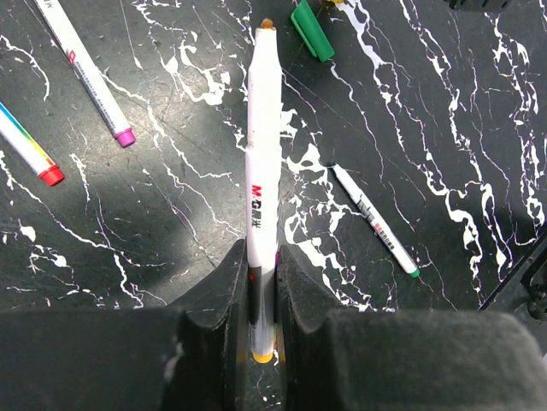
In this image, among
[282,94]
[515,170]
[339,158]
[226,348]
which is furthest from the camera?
[515,170]

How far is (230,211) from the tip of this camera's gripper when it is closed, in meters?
0.081

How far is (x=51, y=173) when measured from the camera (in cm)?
17.4

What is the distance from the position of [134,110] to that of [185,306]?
15.3 centimetres

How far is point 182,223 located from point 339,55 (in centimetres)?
16.9

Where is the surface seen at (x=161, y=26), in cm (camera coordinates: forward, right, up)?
(19.8, -6.3, 10.7)

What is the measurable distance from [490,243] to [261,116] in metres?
0.354

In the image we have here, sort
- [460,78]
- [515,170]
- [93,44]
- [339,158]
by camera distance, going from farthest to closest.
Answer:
[515,170]
[460,78]
[339,158]
[93,44]

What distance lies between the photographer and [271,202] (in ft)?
0.311

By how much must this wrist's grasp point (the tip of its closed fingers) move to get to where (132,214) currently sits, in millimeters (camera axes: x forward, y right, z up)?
(51, -79, 15)

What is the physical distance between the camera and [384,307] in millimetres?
289

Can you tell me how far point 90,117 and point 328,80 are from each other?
0.163m

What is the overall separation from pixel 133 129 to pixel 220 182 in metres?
0.061

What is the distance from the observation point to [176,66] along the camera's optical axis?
20.3cm

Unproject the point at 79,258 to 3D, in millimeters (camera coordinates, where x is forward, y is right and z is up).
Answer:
(190, -108, -29)

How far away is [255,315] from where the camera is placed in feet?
0.394

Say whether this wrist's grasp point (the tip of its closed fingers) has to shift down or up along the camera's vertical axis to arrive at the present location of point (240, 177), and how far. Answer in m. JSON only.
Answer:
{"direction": "up", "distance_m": 0.039}

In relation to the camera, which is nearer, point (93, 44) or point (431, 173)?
point (93, 44)

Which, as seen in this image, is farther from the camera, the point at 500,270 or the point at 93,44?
the point at 500,270

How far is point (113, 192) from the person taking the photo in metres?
0.195

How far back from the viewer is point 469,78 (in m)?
0.311

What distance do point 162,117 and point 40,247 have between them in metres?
0.100

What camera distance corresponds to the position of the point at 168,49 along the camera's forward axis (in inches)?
7.90

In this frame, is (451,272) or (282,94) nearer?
(282,94)

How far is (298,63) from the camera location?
23.7 centimetres

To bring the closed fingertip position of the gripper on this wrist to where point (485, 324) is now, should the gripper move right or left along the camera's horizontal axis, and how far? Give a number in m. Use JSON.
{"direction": "right", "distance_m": 0.024}

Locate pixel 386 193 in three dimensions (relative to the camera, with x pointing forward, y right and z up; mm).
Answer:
(280, 99, 12)
